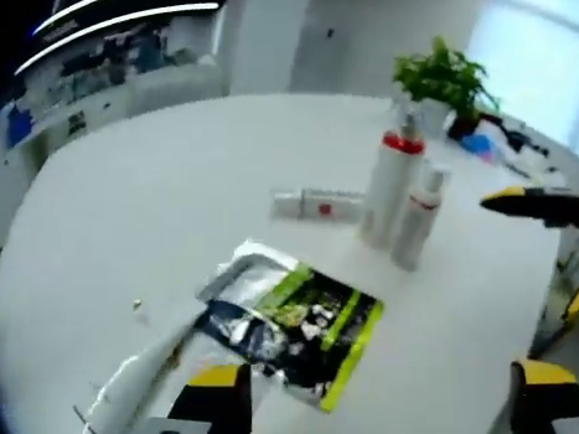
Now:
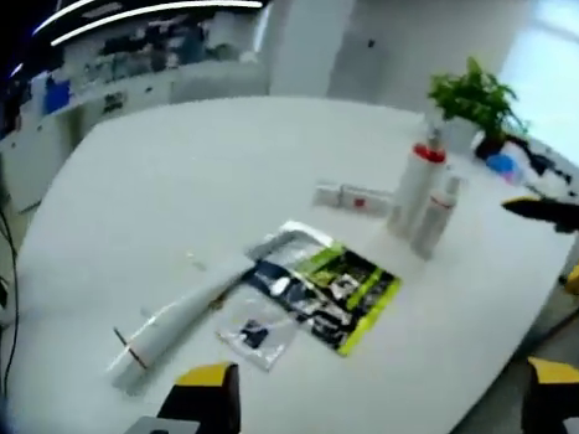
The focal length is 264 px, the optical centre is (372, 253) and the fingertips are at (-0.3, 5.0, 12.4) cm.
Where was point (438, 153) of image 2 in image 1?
[414, 143]
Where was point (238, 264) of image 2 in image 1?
[190, 309]
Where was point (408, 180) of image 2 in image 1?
[381, 178]
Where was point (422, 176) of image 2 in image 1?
[397, 172]
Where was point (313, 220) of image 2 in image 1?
[272, 237]
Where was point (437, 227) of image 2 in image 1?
[420, 233]
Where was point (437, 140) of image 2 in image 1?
[411, 129]
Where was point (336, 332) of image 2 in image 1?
[314, 385]
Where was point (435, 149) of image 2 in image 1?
[410, 139]
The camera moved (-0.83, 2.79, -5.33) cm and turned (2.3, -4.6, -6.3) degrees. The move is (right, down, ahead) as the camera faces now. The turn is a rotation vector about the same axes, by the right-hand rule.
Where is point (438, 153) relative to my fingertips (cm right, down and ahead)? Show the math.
Same point in image 1: (414, 143)
Lens distortion: small
With the camera's turn undone = (414, 143) rotated by (-2.3, 4.6, 6.3) degrees = (447, 160)
Parallax in x = 447 − 438 = 9 px, too small to triangulate
Depth by eye ≈ 29.9 cm
Right of the camera ≈ 8.1 cm
Down from the camera ≈ -12.2 cm
Offset = (right, down, depth) − fingertips = (8.1, -12.2, 29.9) − (-0.3, 5.0, 12.4) = (8.4, -17.2, 17.5) cm
Between the fingers? no
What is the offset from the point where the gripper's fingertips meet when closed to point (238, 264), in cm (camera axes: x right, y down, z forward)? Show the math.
Same point in image 1: (190, 309)
Lens distortion: too large to triangulate
Depth by eye ≈ 24.1 cm
Right of the camera ≈ -13.4 cm
Down from the camera ≈ 1.2 cm
Offset = (right, down, depth) − fingertips = (-13.4, 1.2, 24.1) − (-0.3, 5.0, 12.4) = (-13.1, -3.8, 11.7) cm
Between the fingers? no
